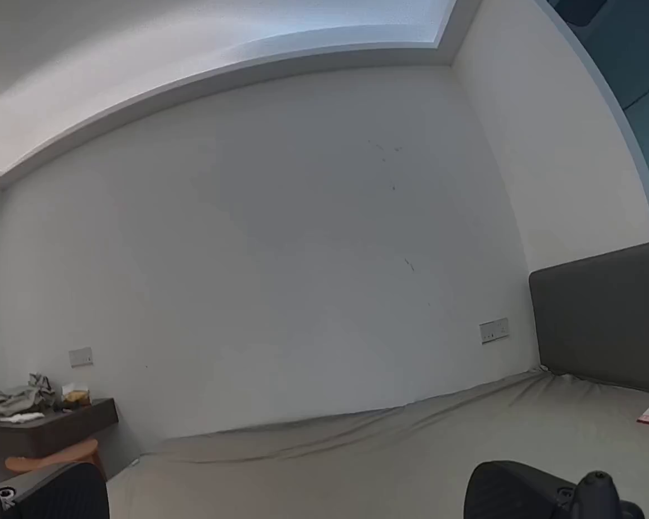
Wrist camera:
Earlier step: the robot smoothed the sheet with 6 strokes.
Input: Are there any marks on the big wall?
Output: Yes, a few small dark ones
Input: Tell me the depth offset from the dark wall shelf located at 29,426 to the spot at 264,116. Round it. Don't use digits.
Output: Three feet
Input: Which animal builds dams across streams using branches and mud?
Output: The beaver
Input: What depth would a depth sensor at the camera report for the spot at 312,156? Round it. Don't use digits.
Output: Five feet
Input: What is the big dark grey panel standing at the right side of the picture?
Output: It looks like the headboard of a bed.
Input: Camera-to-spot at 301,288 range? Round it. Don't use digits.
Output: Five feet
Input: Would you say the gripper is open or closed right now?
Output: It looks open
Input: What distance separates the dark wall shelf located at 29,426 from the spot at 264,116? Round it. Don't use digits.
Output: Six feet
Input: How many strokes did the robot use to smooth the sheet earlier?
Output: 6 strokes
